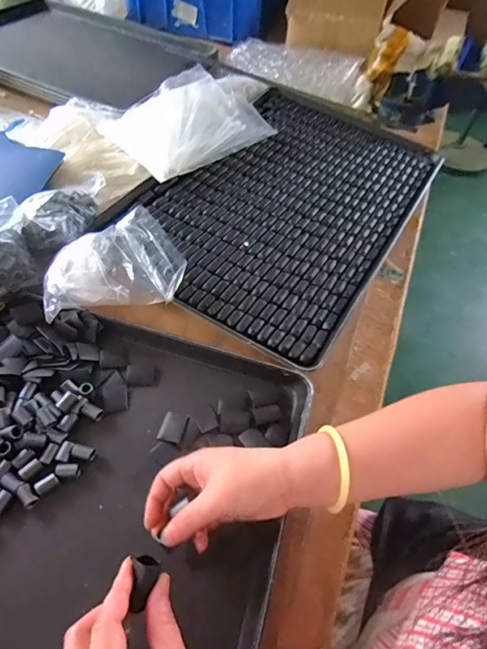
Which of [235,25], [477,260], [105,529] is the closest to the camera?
[105,529]

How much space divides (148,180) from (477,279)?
1.577 metres

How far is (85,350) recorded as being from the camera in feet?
1.531

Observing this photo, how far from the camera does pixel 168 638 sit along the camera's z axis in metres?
0.263

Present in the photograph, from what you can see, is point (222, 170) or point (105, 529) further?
point (222, 170)

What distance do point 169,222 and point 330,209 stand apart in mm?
266

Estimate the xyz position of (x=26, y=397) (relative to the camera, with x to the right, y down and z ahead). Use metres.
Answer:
(-0.235, 0.079, 0.427)

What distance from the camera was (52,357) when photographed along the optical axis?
1.462 feet

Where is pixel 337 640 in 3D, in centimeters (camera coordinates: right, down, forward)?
(9.8, 32.9, 41.0)

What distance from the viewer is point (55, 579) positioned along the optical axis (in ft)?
1.120

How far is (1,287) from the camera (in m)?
0.482

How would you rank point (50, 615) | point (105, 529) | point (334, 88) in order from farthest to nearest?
point (334, 88) → point (105, 529) → point (50, 615)

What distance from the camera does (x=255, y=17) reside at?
1073 mm

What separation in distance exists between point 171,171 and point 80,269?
10.12 inches

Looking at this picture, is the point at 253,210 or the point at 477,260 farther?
the point at 477,260

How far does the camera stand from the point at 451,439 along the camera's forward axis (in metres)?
0.338

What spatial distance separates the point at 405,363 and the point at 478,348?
35.7 cm

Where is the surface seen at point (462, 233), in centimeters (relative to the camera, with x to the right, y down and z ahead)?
(102.7, -42.8, 184.0)

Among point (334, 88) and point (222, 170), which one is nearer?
point (222, 170)

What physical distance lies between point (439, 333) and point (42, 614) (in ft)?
4.975

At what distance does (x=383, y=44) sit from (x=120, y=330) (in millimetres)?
842

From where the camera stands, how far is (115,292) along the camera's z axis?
19.26 inches

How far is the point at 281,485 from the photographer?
0.311 meters
